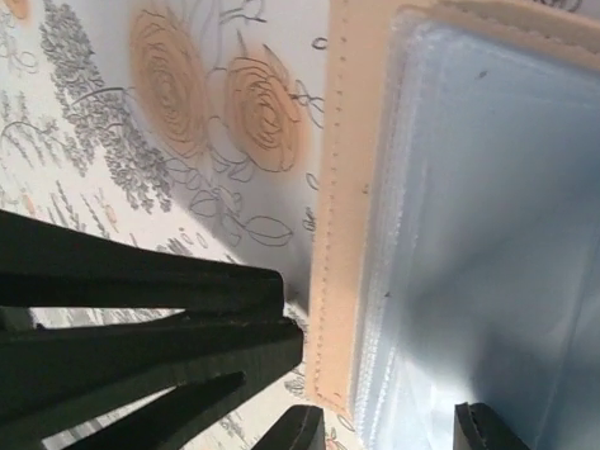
Find out if the surface at (400, 56) is farther than 3.4cm from the camera
Reply YES or NO.
=> YES
Find out if the surface at (216, 218) is farther than 20cm from the camera
Reply YES or NO.
=> NO
Find out if the surface at (19, 393) is farther than 5.4cm from the camera
Reply YES or NO.
=> YES
Find out if the surface at (66, 285) is farther than 7cm from the camera
Reply YES or NO.
=> YES
Find out if the surface at (387, 221) is farther than 6cm from the camera
Reply YES or NO.
=> YES
Find out if the surface at (348, 226) is farther than 5cm from the camera
Reply YES or NO.
=> YES
Under 2.7cm from the camera, the surface at (591, 345)? Reply YES or NO.
=> NO
